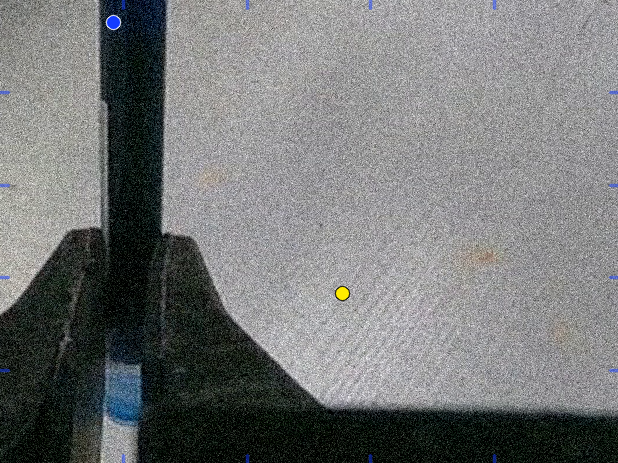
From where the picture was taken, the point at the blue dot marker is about 5 inches away.
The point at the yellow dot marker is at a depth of 13 inches.
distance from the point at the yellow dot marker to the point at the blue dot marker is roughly 9 inches
